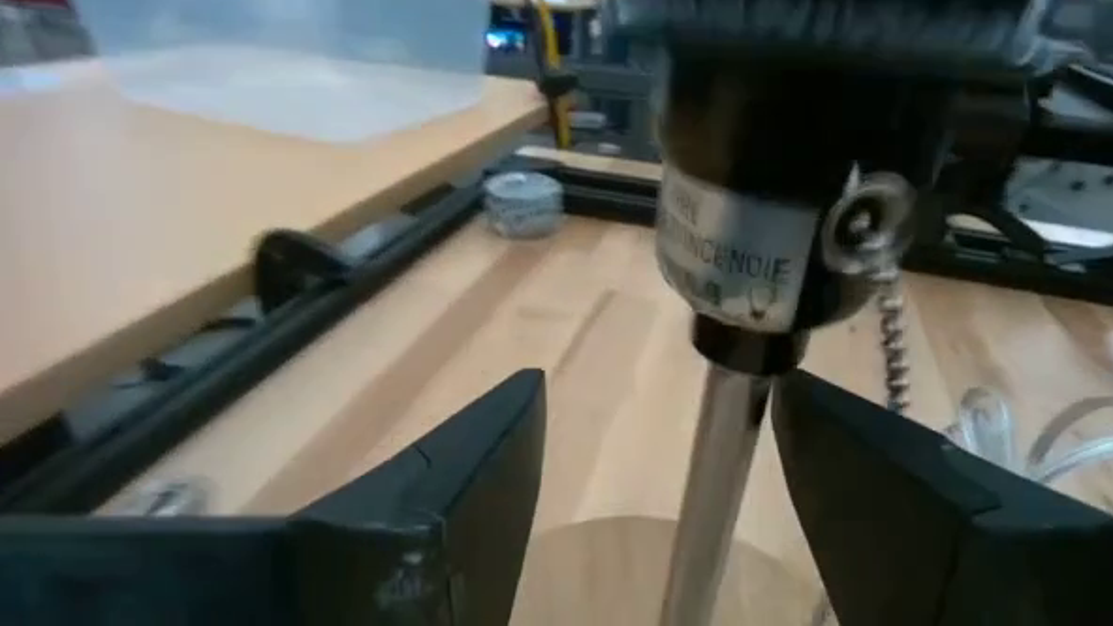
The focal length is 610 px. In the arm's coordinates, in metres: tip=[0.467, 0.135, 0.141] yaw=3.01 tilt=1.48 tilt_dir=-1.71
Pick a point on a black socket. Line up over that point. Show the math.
Black socket: at (828, 194)
Going straight down, the gripper lands at: (662, 398)
Error right in the image ≈ 0.016 m
Error up in the image ≈ -0.014 m, after correcting for the viewing angle (in raw pixels, the point is above the landing spot)
Image right, in the arm's axes = (cos(yaw), sin(yaw)) = (cos(3.01), sin(3.01)) = (-0.991, 0.131)
Image up, in the arm's axes = (-sin(yaw), cos(yaw)) = (-0.131, -0.991)
Move = error right * image right + error up * image up = 0.016 * (-0.991, 0.131) + (-0.014) * (-0.131, -0.991) = (-0.014, 0.016) m
New position = tip + move = (0.467, 0.135) + (-0.014, 0.016) = (0.453, 0.151) m
Distance to move = sqrt((-0.014)^2 + 0.016^2) = 0.021 m
Lined up to begin with (within 0.02 m)? 0.021 >= 0.02, so no
